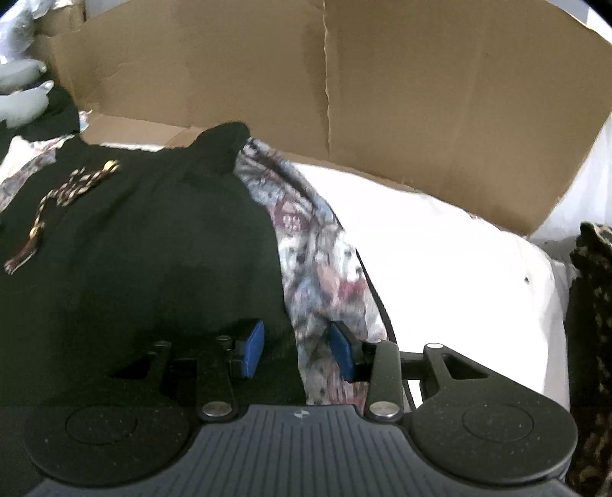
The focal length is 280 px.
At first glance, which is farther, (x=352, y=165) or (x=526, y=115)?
(x=352, y=165)

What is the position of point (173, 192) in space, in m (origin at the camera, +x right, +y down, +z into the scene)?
(-0.098, -0.052, 0.198)

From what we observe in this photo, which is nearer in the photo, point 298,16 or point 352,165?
point 298,16

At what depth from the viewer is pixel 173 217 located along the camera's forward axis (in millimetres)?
184

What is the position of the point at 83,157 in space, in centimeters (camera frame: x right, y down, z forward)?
(-25.0, -11.7, 24.0)

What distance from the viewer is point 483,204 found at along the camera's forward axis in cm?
20.6

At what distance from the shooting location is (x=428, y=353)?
8.1cm

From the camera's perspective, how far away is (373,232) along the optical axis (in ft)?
0.659

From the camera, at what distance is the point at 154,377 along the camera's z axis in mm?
64

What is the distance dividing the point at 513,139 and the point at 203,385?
8.99 inches

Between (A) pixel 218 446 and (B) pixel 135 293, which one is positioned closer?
(A) pixel 218 446

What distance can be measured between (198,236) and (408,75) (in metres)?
0.184

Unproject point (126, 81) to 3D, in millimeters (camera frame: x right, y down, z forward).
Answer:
(-287, -293, 333)

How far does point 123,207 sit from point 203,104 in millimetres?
193

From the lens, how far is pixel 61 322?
0.136 metres

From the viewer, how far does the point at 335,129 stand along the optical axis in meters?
0.237

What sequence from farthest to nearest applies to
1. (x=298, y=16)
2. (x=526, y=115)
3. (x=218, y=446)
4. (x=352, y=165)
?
(x=352, y=165) > (x=298, y=16) > (x=526, y=115) > (x=218, y=446)

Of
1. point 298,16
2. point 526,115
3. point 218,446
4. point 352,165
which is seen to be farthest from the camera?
point 352,165

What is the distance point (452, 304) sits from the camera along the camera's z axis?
0.530ft

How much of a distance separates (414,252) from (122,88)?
1.665 ft

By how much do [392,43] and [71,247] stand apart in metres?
0.271

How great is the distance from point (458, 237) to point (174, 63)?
1.225 feet

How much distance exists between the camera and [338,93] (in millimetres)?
204
